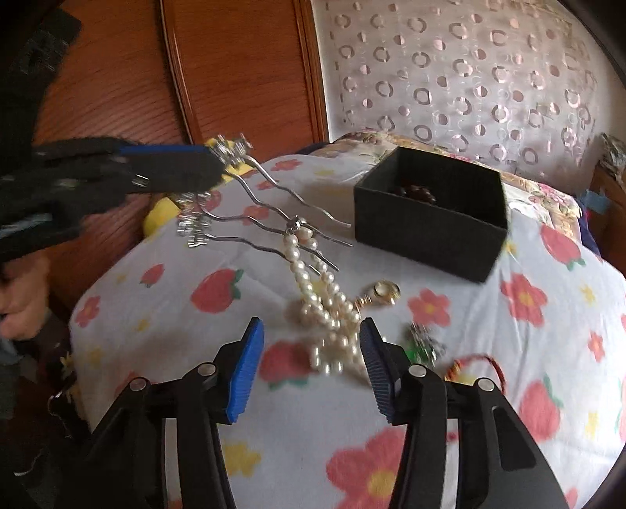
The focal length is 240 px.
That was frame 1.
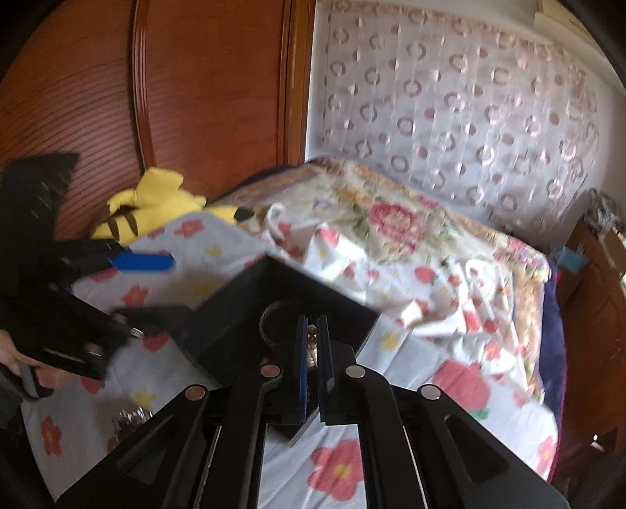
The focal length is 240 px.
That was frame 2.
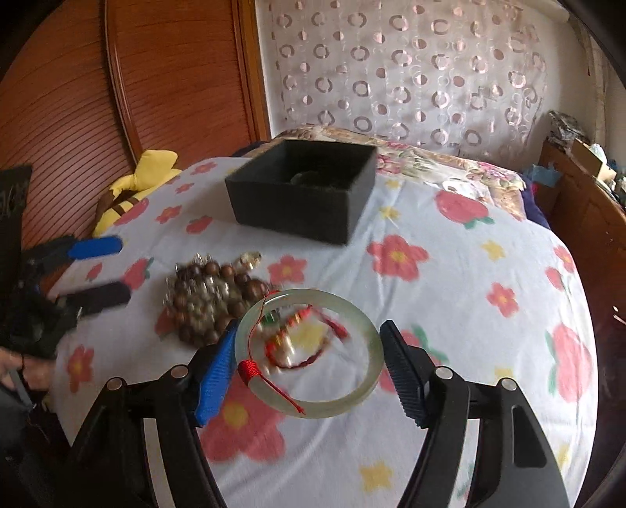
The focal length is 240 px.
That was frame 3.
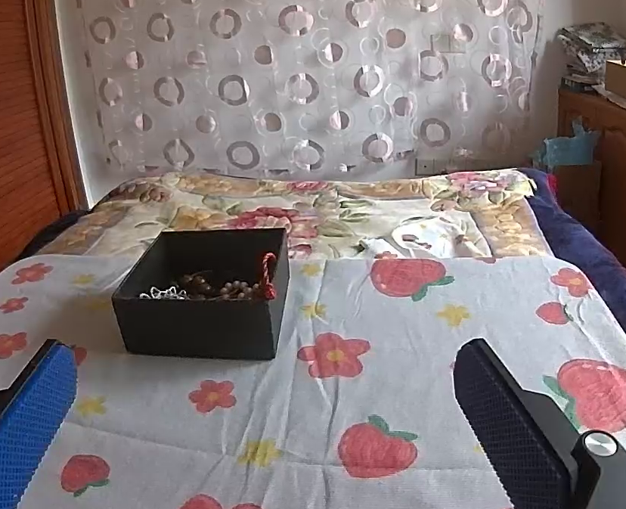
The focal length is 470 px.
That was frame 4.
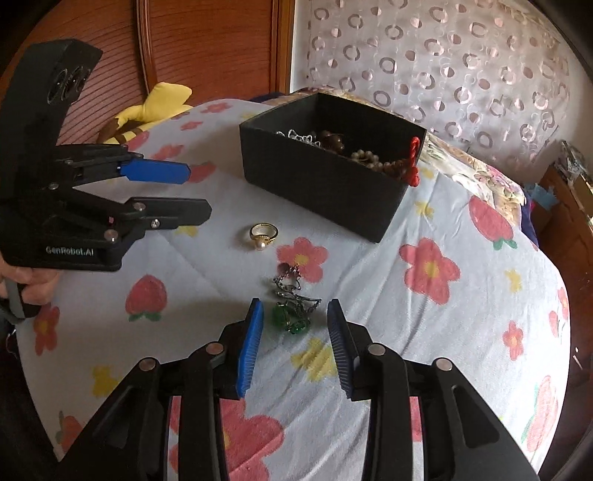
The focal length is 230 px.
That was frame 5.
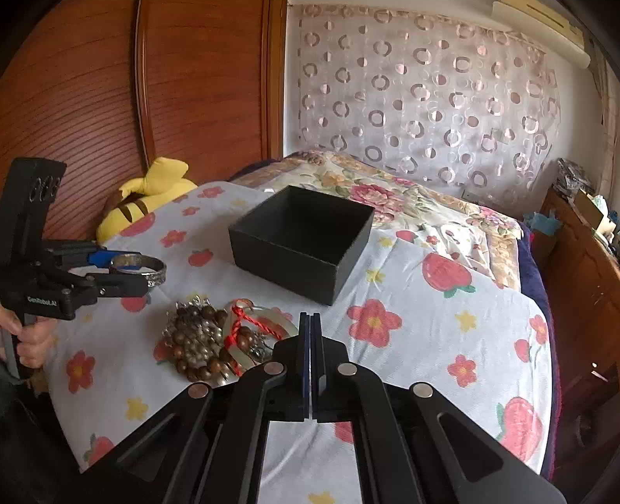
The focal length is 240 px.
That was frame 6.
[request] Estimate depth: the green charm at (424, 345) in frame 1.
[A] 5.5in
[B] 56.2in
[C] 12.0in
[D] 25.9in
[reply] A
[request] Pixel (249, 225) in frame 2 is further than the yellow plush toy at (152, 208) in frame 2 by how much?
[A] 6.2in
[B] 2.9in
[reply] A
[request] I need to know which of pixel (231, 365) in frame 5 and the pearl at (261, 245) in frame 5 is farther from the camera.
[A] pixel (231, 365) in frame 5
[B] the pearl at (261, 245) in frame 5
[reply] B
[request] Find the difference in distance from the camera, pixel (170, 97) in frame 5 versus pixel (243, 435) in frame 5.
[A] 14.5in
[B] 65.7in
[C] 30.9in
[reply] A
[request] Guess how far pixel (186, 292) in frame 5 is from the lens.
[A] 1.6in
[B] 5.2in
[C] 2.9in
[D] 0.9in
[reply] B
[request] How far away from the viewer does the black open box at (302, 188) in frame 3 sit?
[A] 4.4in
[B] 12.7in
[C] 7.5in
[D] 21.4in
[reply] C
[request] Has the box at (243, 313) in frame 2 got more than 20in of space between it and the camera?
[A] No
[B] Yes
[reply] A
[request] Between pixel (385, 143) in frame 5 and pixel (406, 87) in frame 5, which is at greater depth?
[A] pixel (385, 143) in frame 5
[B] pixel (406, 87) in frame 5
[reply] B
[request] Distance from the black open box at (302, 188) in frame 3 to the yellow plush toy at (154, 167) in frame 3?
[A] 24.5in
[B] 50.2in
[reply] A
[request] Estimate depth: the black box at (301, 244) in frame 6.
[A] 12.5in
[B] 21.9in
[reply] A
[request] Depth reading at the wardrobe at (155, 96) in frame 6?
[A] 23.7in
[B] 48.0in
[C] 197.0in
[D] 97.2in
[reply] A
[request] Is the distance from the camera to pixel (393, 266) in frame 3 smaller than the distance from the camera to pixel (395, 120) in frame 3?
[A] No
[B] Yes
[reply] B
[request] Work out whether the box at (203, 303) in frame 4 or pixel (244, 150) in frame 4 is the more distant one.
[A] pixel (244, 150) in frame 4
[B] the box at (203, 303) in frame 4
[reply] A
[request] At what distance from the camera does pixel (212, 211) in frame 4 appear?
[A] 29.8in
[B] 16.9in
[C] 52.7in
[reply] C
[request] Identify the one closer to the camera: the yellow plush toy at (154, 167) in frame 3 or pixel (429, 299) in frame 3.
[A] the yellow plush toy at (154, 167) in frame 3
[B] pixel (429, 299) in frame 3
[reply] B
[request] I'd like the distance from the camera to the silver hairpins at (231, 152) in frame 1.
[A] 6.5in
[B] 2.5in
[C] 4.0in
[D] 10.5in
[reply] C
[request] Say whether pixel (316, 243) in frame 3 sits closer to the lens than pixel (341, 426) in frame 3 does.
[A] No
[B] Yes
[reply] A
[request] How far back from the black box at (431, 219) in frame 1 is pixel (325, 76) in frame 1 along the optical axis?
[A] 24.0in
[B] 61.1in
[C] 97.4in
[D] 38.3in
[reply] B
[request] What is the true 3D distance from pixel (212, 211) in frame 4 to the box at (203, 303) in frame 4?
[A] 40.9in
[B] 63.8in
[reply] A
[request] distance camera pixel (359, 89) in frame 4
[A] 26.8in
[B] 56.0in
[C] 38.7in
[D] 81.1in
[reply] D
